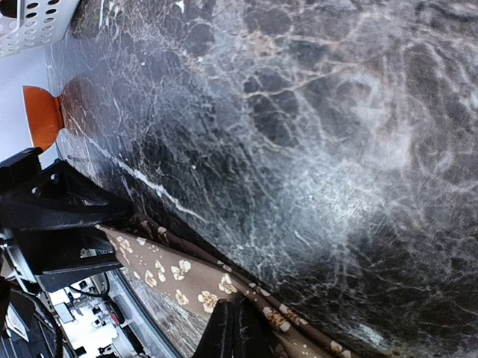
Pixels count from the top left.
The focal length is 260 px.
Measured against the claw, the fabric at column 168, row 262 lies left.
For the arm to point straight at the fabric at column 168, row 262, its up/down shift in the gripper's own frame is 0.7 cm up.
The approach-axis offset between the TCP and the fabric at column 168, row 262 is 2.0 cm.
